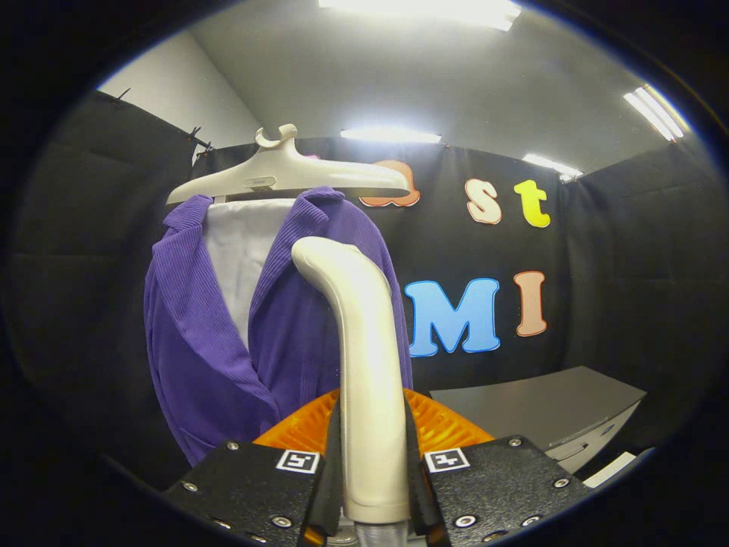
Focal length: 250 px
Question: Which of the two, the point at 357,450 or the purple ribbed jacket located at 212,334, is further from the camera? Not visible? Then just say not visible.
Answer: The more distant is the purple ribbed jacket located at 212,334.

